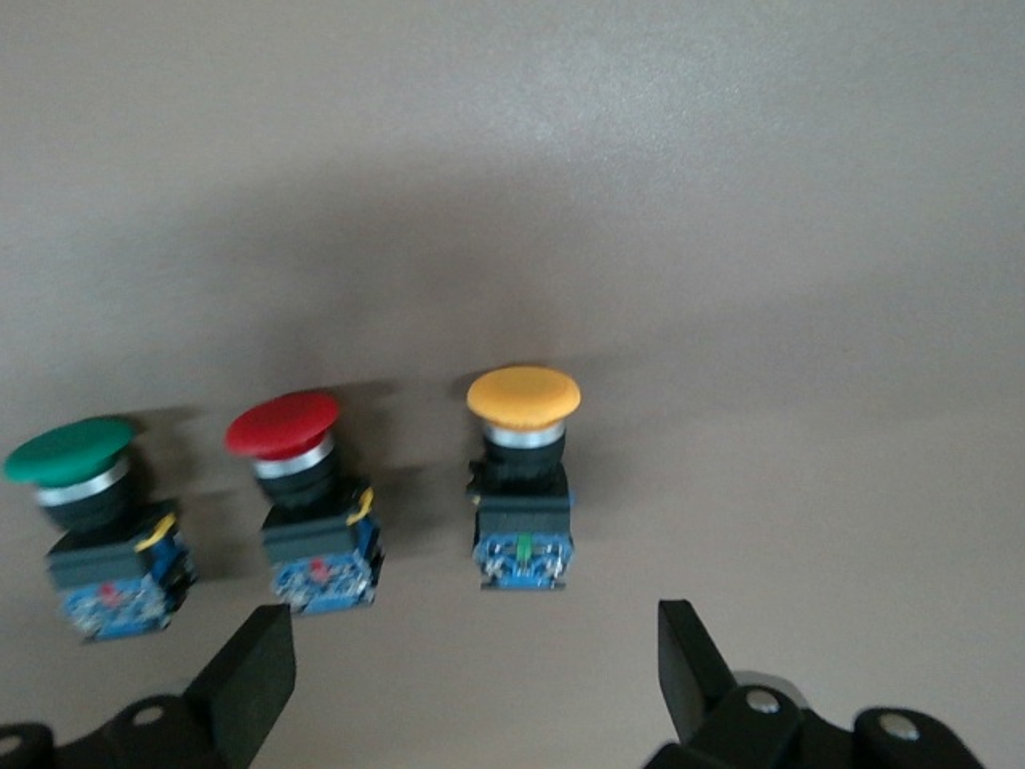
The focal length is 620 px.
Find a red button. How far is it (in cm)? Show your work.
Position in the image: (285, 425)
Edge pixels: (226, 446), (339, 409)
Apparent size = sqrt((339 - 226)^2 + (446 - 409)^2) = 119 px
Physical size ≈ 3.9 cm
Distance from the camera = focal length * physical size / apparent size = 620 * 3.9 / 119 = 20.3 cm
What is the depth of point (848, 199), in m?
0.214
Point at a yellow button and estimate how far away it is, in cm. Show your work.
Position in the image: (524, 399)
Edge pixels: (466, 398), (580, 398)
Apparent size = 580 - 466 = 114 px
Physical size ≈ 3.9 cm
Distance from the camera = focal length * physical size / apparent size = 620 * 3.9 / 114 = 21.2 cm
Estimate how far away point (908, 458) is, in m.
0.249
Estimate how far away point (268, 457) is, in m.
0.211
